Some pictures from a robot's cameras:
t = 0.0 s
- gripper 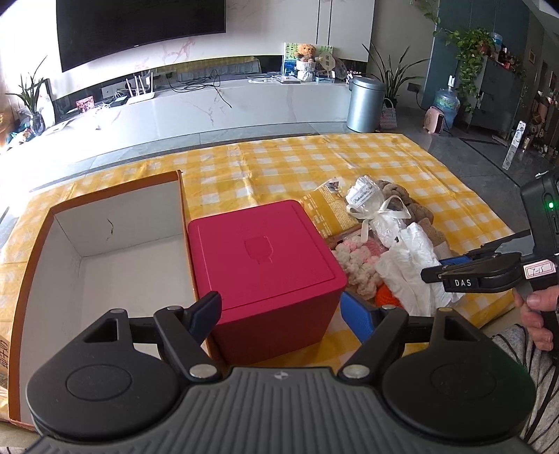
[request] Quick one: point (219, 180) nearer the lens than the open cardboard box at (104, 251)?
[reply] no
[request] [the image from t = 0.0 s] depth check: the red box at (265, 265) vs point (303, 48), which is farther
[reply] point (303, 48)
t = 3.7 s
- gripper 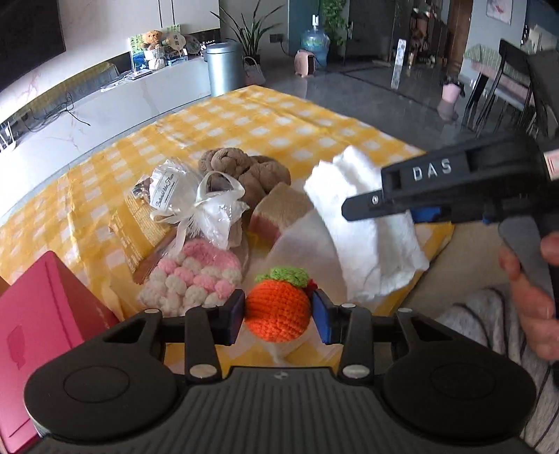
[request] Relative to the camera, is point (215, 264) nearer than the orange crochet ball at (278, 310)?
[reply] no
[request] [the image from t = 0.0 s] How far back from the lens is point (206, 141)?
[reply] 149.2 centimetres
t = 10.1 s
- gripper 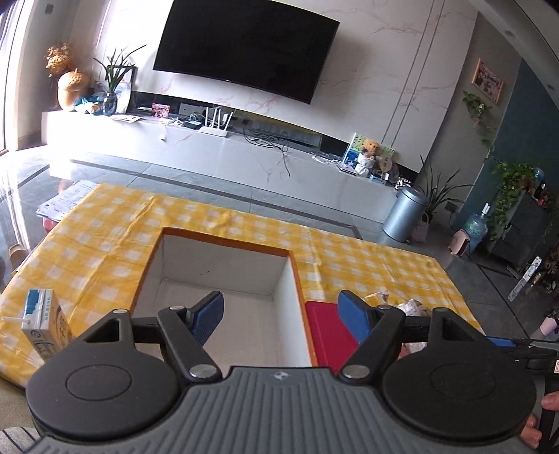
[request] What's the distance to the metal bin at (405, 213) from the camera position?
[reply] 174.9 centimetres
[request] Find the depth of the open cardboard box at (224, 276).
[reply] 42.9 centimetres
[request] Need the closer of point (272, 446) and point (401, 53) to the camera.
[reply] point (272, 446)
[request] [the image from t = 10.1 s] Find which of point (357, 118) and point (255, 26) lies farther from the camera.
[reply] point (357, 118)
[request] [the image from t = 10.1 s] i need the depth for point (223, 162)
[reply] 171.0 centimetres
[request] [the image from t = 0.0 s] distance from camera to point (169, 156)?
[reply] 56.4 centimetres
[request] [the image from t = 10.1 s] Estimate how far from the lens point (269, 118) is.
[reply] 180.0 centimetres
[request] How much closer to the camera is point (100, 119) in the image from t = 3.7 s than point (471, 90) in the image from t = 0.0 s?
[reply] 61.2 centimetres
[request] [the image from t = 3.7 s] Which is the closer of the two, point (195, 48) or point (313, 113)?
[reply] point (313, 113)
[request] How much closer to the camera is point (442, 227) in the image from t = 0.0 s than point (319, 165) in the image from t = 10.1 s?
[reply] 133.9 centimetres
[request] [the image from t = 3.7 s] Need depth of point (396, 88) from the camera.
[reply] 185.0 centimetres
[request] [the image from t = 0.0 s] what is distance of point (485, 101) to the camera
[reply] 179.7 centimetres
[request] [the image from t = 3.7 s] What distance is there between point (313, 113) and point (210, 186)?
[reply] 34.7 centimetres
